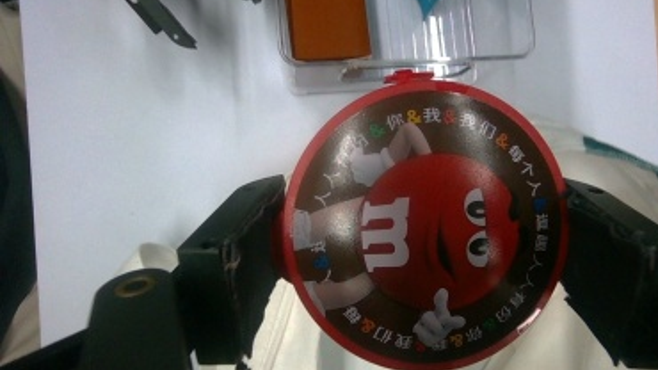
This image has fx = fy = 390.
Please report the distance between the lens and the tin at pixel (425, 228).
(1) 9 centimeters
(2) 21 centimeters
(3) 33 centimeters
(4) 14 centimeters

1

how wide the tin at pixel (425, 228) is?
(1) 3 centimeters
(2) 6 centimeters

2

